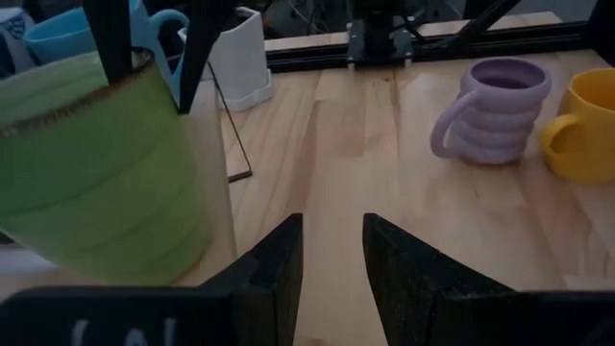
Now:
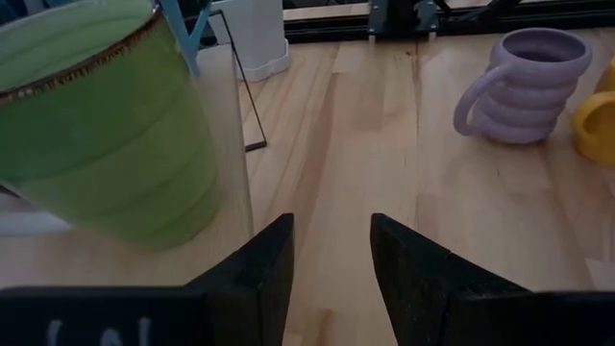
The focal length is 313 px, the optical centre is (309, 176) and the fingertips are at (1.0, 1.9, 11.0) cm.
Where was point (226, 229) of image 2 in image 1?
[211, 268]
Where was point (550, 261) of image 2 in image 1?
[528, 276]
